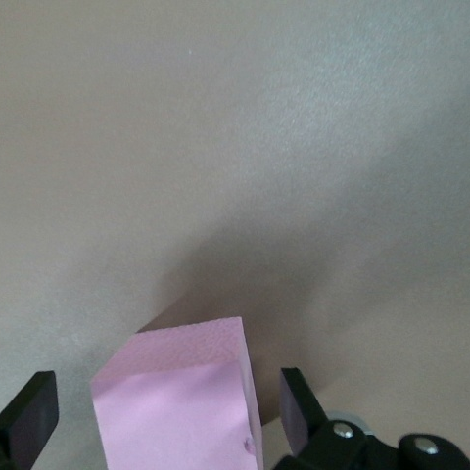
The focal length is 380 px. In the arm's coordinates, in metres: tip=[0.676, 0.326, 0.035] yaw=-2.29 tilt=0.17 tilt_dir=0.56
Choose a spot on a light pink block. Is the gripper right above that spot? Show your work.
Light pink block: pixel (174, 396)
Where the gripper would land: (170, 374)
Error right in the image ≈ 0.007 m
Error up in the image ≈ 0.002 m
Image right, in the arm's axes = (cos(yaw), sin(yaw)) = (cos(-2.29), sin(-2.29)) = (-0.659, -0.752)
Image up, in the arm's axes = (-sin(yaw), cos(yaw)) = (0.752, -0.659)
Move = error right · image right + error up · image up = 0.007 · (-0.659, -0.752) + 0.002 · (0.752, -0.659) = (-0.003, -0.007) m
Goal = tip + move = (0.676, 0.326) + (-0.003, -0.007) = (0.673, 0.319) m
Distance to move = √((-0.003)² + (-0.007)²) = 0.008 m
Lined up (within 0.02 m)? 0.008 < 0.02, so yes
